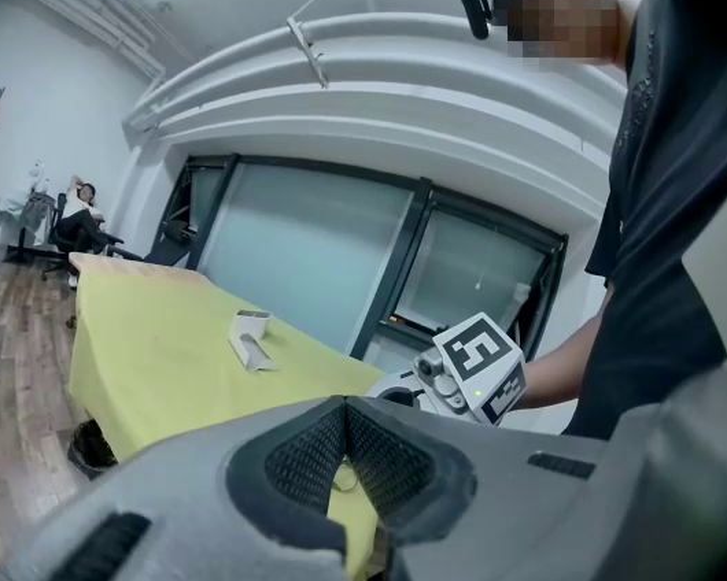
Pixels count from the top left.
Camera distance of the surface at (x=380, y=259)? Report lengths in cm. Maybe 128.8 centimetres.
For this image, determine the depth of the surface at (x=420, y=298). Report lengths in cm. It's roughly 141.3 centimetres from the lens.
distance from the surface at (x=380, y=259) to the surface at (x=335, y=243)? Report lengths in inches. Close to 12.9 inches.
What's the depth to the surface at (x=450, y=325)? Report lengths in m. 1.375 metres from the camera.
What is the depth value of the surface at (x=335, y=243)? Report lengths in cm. 135.8 centimetres from the camera.
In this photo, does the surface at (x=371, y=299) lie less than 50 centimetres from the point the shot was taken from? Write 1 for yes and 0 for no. 0
